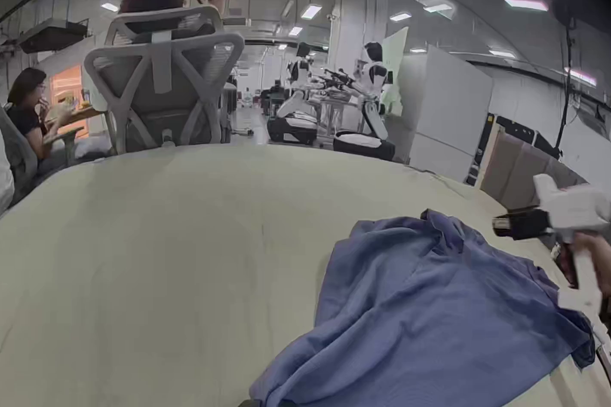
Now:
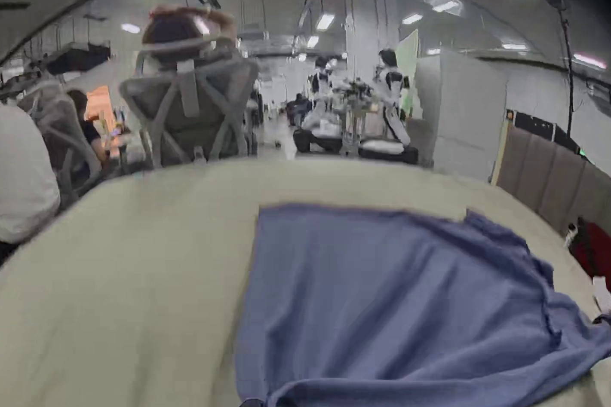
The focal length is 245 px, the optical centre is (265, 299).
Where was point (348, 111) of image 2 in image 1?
[325, 103]
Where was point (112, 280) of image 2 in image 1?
[53, 300]
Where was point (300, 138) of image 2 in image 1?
[274, 126]
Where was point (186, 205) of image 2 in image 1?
[148, 197]
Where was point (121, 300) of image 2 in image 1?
[62, 333]
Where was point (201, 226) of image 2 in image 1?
[165, 225]
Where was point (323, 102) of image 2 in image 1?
[301, 92]
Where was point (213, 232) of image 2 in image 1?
[178, 234]
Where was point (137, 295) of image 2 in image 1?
[82, 327]
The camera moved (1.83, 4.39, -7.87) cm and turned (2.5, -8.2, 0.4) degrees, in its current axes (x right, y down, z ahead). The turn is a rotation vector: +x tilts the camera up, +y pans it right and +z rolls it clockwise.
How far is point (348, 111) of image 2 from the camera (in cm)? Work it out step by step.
Match in image 1: (325, 103)
Lens distortion: too large to triangulate
Depth ≈ 276.2 cm
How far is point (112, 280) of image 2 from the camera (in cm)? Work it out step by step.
Match in image 1: (53, 300)
Lens distortion: too large to triangulate
Depth ≈ 33.6 cm
